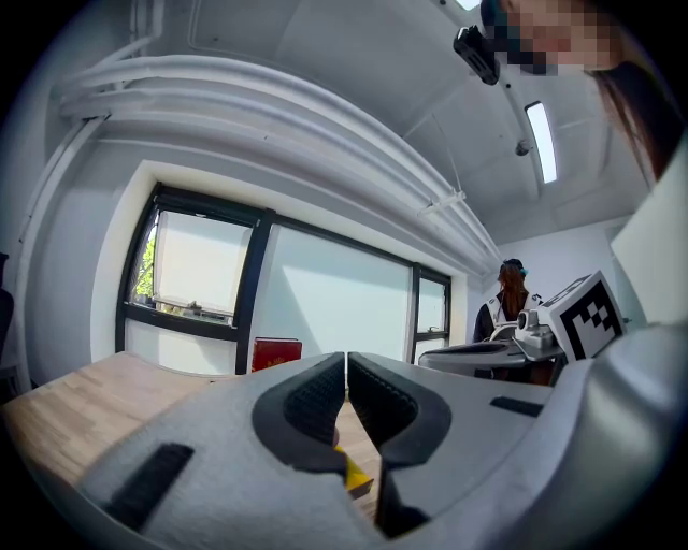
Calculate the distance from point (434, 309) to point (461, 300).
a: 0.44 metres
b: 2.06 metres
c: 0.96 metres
a
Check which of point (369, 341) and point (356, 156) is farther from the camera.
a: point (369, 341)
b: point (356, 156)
a
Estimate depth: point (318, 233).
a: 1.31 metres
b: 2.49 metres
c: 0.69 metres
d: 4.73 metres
a
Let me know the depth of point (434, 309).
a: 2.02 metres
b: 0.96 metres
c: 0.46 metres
a
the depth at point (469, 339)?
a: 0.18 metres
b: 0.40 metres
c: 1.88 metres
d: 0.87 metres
c
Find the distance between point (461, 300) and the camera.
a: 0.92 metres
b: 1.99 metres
b
